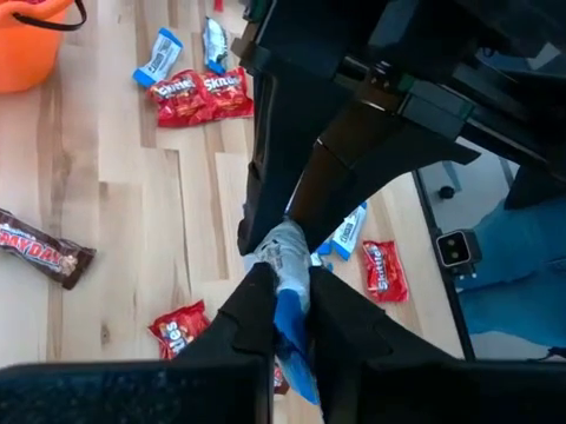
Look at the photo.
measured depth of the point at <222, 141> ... 47 centimetres.
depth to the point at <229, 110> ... 48 centimetres.
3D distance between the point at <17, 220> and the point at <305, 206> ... 30 centimetres.
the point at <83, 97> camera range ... 41 centimetres.
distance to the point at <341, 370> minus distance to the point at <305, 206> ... -6 centimetres.
